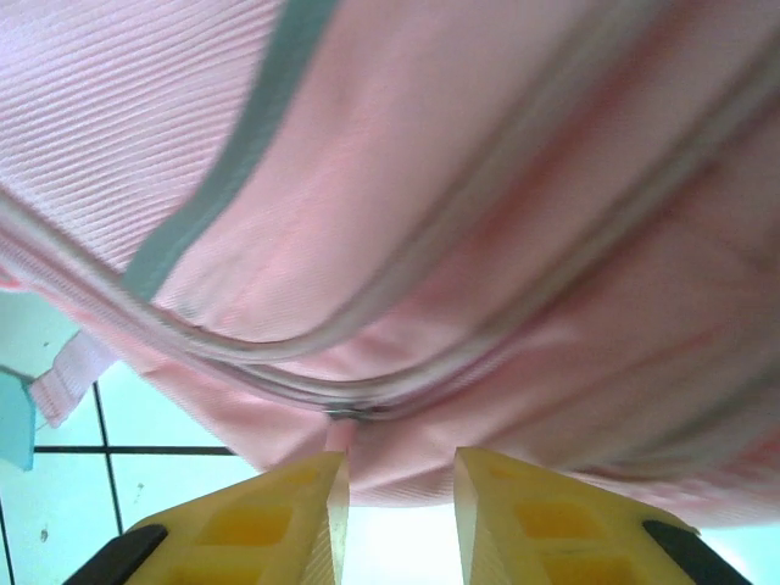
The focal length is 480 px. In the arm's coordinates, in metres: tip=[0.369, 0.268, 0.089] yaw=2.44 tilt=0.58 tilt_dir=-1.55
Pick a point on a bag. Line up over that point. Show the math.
Bag: pixel (436, 226)
Where the gripper would land: (460, 415)
Gap right in the image ~ 0.003 m
Gap up in the image ~ 0.049 m
Image right, in the arm's axes = (cos(yaw), sin(yaw)) = (cos(2.44), sin(2.44)) = (-0.764, 0.645)
Image up, in the arm's axes = (-sin(yaw), cos(yaw)) = (-0.645, -0.764)
Move = gap right * image right + gap up * image up = 0.003 * (-0.764, 0.645) + 0.049 * (-0.645, -0.764) = (-0.034, -0.036) m
New position = tip + move = (0.369, 0.268) + (-0.034, -0.036) = (0.335, 0.232) m
Distance to move = sqrt((-0.034)**2 + (-0.036)**2) = 0.050 m
Lined up to begin with (within 0.02 m)? 0.050 >= 0.02, so no
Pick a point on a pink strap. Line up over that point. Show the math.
Pink strap: pixel (82, 358)
Where the gripper would land: (460, 415)
Gap right in the image ~ -0.203 m
Gap up in the image ~ 0.001 m
Image right, in the arm's axes = (cos(yaw), sin(yaw)) = (cos(2.44), sin(2.44)) = (-0.764, 0.645)
Image up, in the arm's axes = (-sin(yaw), cos(yaw)) = (-0.645, -0.764)
Move = gap right * image right + gap up * image up = -0.203 * (-0.764, 0.645) + 0.001 * (-0.645, -0.764) = (0.154, -0.132) m
New position = tip + move = (0.369, 0.268) + (0.154, -0.132) = (0.523, 0.136) m
Distance to move = sqrt(0.154**2 + (-0.132)**2) = 0.203 m
Lined up to begin with (within 0.02 m)? 0.203 >= 0.02, so no
